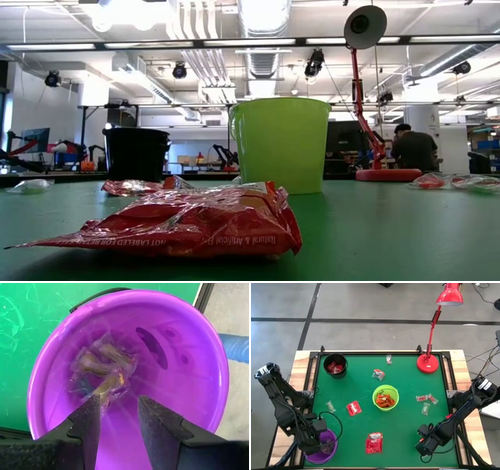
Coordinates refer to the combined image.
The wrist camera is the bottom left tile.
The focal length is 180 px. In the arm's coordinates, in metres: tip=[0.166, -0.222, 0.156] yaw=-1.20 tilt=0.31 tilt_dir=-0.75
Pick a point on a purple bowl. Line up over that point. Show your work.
Purple bowl: at (185, 342)
Going straight down, the gripper lands at: (81, 363)
Error right in the picture ≈ 0.081 m
Error up in the picture ≈ 0.033 m
Picture right, in the arm's axes = (cos(yaw), sin(yaw)) = (cos(-1.20), sin(-1.20)) = (0.362, -0.932)
Picture up, in the arm's axes = (-sin(yaw), cos(yaw)) = (0.932, 0.362)
Move = error right × picture right + error up × picture up = 0.081 × (0.362, -0.932) + 0.033 × (0.932, 0.362) = (0.060, -0.064) m
Target = tip + move = (0.166, -0.222) + (0.060, -0.064) = (0.226, -0.286) m
Distance to move = √(0.060² + (-0.064)²) = 0.088 m
Lined up already (within 0.02 m)? 0.088 ≥ 0.02, so no
